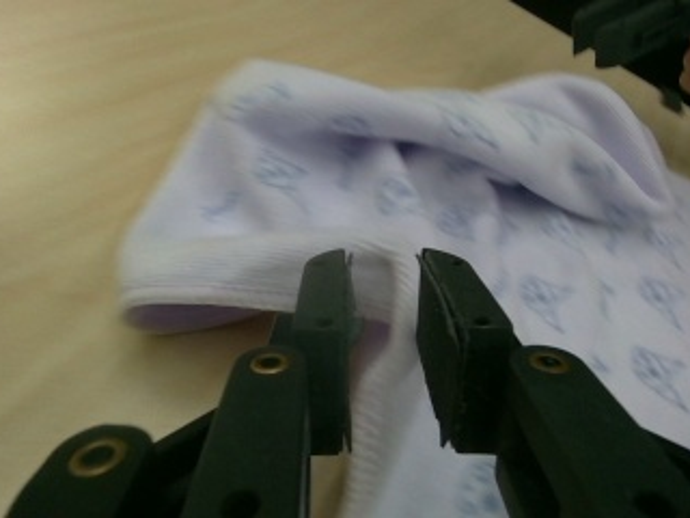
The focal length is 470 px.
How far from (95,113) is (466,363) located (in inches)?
8.06

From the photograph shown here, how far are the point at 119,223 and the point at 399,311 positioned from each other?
12.4 centimetres

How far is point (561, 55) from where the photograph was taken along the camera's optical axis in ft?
1.448

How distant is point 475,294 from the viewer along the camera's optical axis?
0.278ft

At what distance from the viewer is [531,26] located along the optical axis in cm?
46.4

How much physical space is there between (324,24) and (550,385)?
1.062ft

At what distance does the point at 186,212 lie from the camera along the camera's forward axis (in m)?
0.165

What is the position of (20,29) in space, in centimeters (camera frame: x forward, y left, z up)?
(22.7, 16.0, 11.3)

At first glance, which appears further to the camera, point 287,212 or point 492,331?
point 287,212

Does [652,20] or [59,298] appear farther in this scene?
[652,20]

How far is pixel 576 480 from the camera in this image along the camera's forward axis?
0.169 ft

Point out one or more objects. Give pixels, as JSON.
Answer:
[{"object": "cloth", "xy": [484, 184]}]

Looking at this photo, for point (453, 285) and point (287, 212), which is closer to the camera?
point (453, 285)

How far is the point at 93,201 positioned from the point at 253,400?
151 mm

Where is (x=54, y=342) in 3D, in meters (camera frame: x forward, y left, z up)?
(0.144, 0.091, -0.026)

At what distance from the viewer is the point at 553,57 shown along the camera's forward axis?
433 mm

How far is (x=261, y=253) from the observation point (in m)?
0.122

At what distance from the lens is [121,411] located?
0.456 feet
